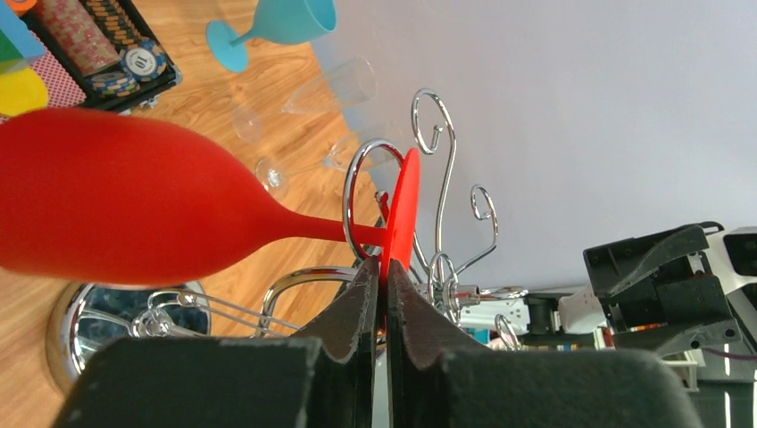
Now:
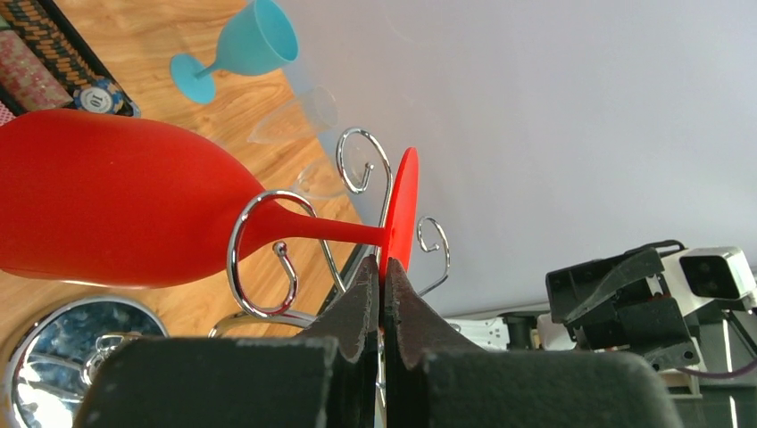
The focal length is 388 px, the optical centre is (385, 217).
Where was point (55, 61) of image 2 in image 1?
[104, 18]
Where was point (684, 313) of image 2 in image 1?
[726, 291]
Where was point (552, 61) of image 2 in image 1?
[587, 42]
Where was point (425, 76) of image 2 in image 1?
[455, 53]
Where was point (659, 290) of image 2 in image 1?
[700, 268]
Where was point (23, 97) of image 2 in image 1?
[76, 53]
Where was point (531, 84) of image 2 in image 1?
[564, 65]
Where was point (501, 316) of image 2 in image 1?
[522, 297]
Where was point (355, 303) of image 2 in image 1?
on the gripper
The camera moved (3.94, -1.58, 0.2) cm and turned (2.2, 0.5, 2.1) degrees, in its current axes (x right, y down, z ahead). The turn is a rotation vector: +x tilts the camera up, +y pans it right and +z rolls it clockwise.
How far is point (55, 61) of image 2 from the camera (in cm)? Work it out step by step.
In image 1: (104, 18)
Lens distortion: small
Without the rotation = (104, 18) rotated by (-2.2, -0.5, -2.1) degrees = (97, 46)
Parallax in x = 97 - 55 = 42 px
Pixels from centre = 97 - 385 = -288 px
Depth = (focal length · move right - pixels from centre · move ahead) / parallax = (388 · 3.94 - (-288) · 0.2) / 42 = (1528.72 - (-57.6)) / 42 = 1586.32 / 42 = 37.8 cm
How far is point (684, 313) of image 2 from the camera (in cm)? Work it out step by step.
In image 1: (726, 291)
Lens distortion: small
Without the rotation = (726, 291) rotated by (-2.2, -0.5, -2.1) degrees = (725, 293)
Parallax in x = 725 - 684 = 41 px
Pixels from centre = 725 - 385 = 340 px
Depth = (focal length · move right - pixels from centre · move ahead) / parallax = (388 · 3.94 - 340 · 0.2) / 41 = (1528.72 - 68) / 41 = 1460.72 / 41 = 35.6 cm
